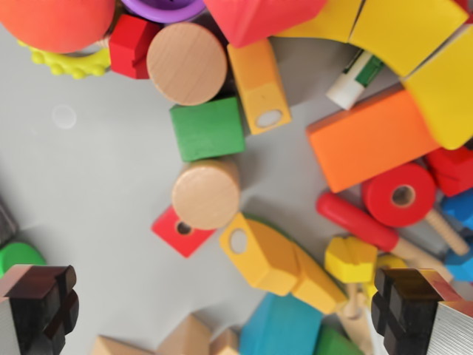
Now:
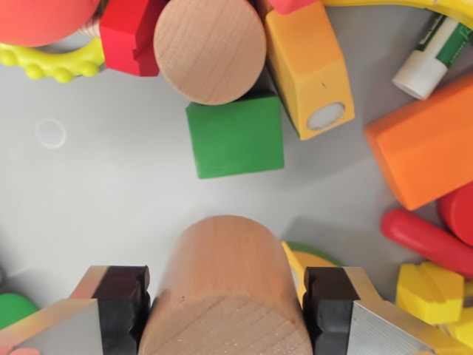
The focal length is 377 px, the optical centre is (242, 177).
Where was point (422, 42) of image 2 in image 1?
[346, 67]
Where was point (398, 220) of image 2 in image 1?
[327, 201]
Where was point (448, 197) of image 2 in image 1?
[366, 184]
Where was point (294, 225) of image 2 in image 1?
[250, 201]
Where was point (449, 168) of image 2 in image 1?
[363, 162]
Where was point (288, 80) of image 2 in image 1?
[240, 91]
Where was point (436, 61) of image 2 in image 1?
[355, 82]
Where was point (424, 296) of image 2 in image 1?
[343, 259]
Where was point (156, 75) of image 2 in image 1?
[148, 78]
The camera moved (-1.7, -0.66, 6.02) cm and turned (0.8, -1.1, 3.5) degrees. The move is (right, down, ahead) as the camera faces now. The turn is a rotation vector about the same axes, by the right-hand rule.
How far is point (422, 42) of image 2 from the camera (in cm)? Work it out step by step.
Match in image 1: (346, 67)
Lens distortion: small
Without the rotation = (346, 67) rotated by (-0.8, 1.1, -3.5) degrees = (347, 66)
Shift in x = 347 − 422 = -75 px
Pixels from centre = 347 − 242 = 105 px
Depth = (focal length × move right − pixels from centre × move ahead) ÷ shift = (377 × (-1.7) − 105 × 6.02) ÷ (-75) = (-640.9 − 632.1) ÷ (-75) = -1273 ÷ (-75) = 17.0 cm
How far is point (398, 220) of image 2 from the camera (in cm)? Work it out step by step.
Match in image 1: (327, 201)
Lens distortion: small
Without the rotation = (327, 201) rotated by (-0.8, 1.1, -3.5) degrees = (336, 201)
Shift in x = 336 − 398 = -62 px
Pixels from centre = 336 − 242 = 94 px
Depth = (focal length × move right − pixels from centre × move ahead) ÷ shift = (377 × (-1.7) − 94 × 6.02) ÷ (-62) = (-640.9 − 565.88) ÷ (-62) = -1206.78 ÷ (-62) = 19.5 cm
